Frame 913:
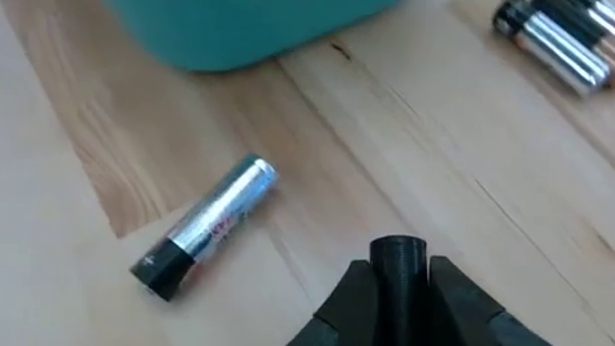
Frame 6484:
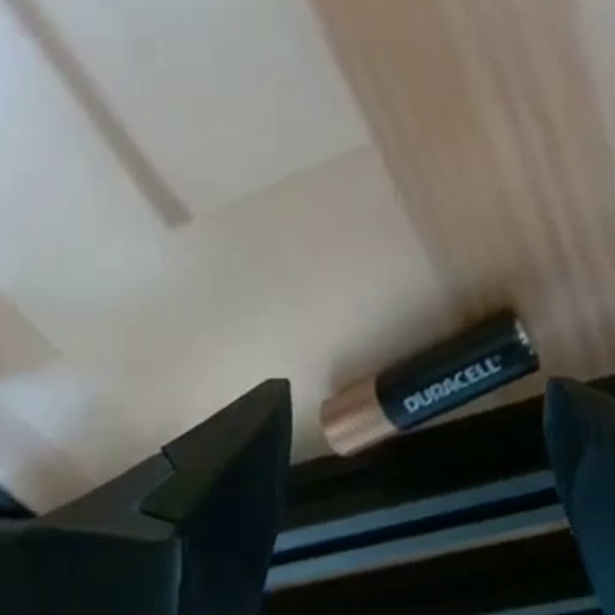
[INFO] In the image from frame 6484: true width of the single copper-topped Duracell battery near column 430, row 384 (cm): 1.4
